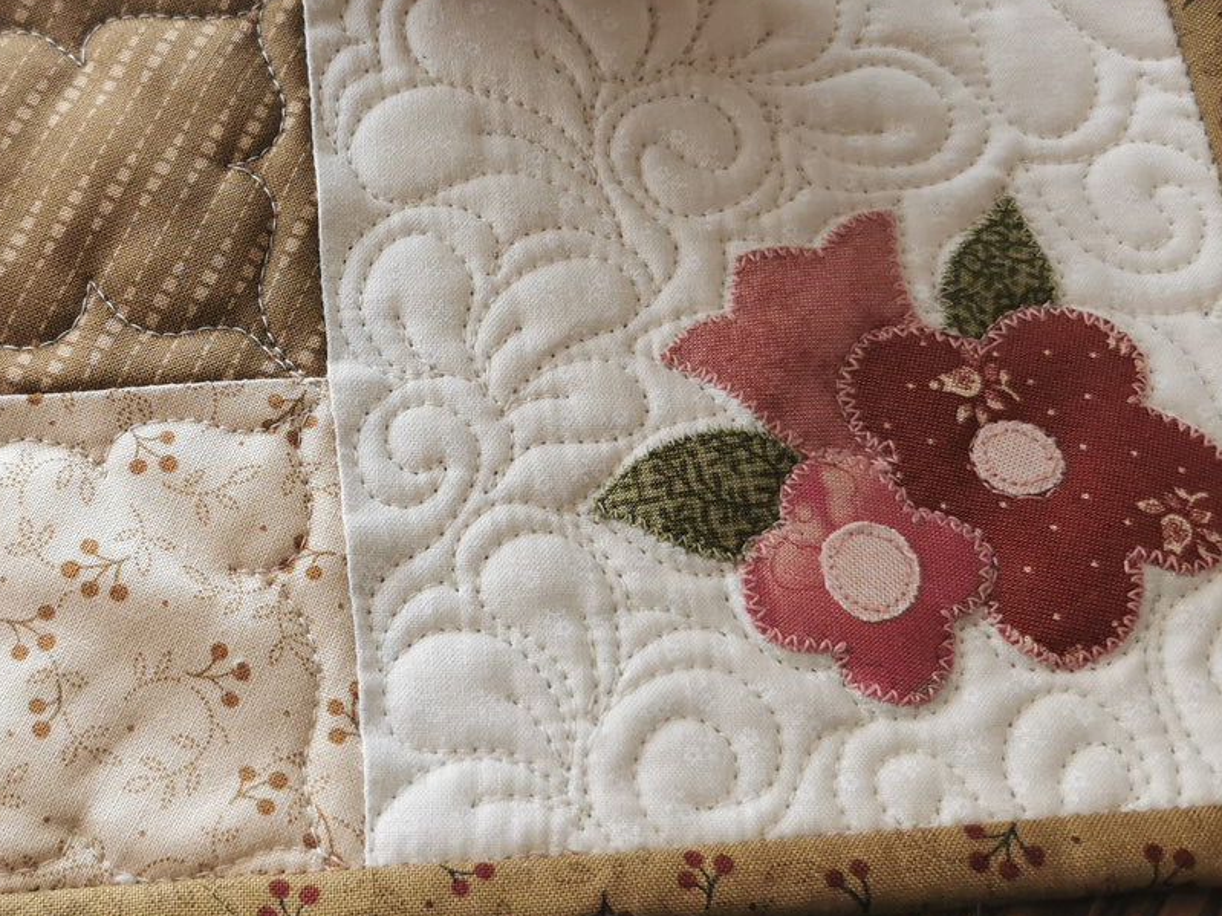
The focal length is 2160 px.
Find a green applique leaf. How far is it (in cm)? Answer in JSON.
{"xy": [702, 491], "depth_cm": 26.2}
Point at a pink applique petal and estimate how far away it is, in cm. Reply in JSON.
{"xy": [800, 328], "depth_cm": 27.0}
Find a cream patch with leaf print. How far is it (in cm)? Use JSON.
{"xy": [86, 641], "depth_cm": 25.6}
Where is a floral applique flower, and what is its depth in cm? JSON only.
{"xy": [930, 461], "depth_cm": 26.3}
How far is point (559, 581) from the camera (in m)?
0.257
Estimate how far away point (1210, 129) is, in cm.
28.1
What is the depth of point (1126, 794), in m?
0.247
